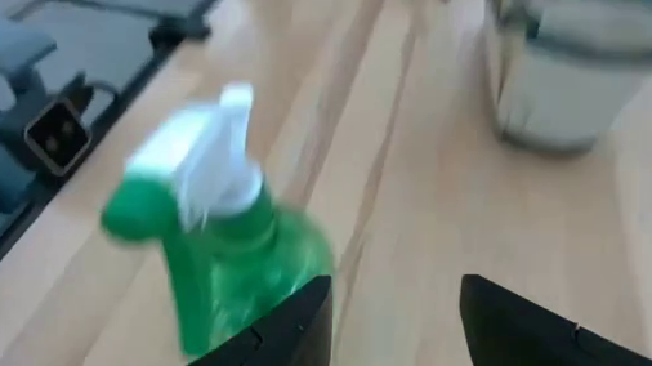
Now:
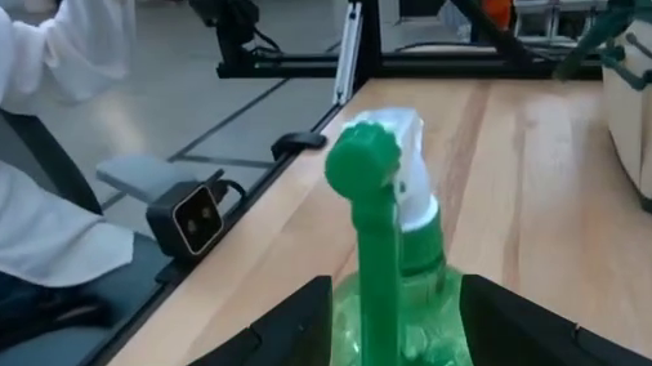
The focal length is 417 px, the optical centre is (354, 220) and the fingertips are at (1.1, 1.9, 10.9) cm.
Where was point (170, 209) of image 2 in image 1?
[21, 128]
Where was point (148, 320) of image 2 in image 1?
[18, 240]
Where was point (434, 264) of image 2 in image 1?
[268, 223]
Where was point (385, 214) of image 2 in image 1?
[180, 249]
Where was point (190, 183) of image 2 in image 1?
[39, 97]
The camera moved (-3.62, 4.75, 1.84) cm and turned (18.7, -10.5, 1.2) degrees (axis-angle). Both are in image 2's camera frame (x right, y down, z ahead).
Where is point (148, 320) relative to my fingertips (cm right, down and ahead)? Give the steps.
Same point in image 1: (18, 240)
Lens distortion: small
With the camera's turn undone = (18, 240) rotated by (-18.7, 10.5, -1.2) degrees = (113, 379)
Disparity in y = 379 - 320 = 59 px
Pixels from centre = 379 - 220 = 159 px
Depth = (focal length * move down - pixels from centre * move ahead) / disparity = (417 * 4.75 - 159 * 1.84) / 59 = (1980.75 - 292.56) / 59 = 1688.19 / 59 = 28.6 cm
Right of the camera ≈ -14.3 cm
Down from the camera ≈ 6.9 cm
From the fingertips = (right, down, depth) - fingertips = (-14.3, 6.9, 28.6) - (1.1, 1.9, 10.9) = (-15.4, 5.0, 17.7) cm
Is that point where the fingertips would close? no
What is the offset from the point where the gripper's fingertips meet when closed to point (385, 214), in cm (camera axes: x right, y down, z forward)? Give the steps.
Same point in image 1: (180, 249)
Lens distortion: small
With the camera's turn undone = (180, 249) rotated by (-18.7, 10.5, -1.2) degrees = (257, 391)
Disparity in y = 391 - 214 = 177 px
Pixels from centre = 391 - 220 = 171 px
Depth = (focal length * move down - pixels from centre * move ahead) / disparity = (417 * 4.75 - 171 * 1.84) / 177 = (1980.75 - 314.64) / 177 = 1666.11 / 177 = 9.4 cm
Right of the camera = (x - centre x) * depth / focal length = (385 - 354) * 9.4 / 417 = 0.7 cm
Down from the camera = (y - centre y) * depth / focal length = (214 - 220) * 9.4 / 417 = -0.1 cm
From the fingertips = (right, down, depth) - fingertips = (0.7, -0.1, 9.4) - (1.1, 1.9, 10.9) = (-0.4, -2.0, -1.5) cm
Is that point where the fingertips would close? no
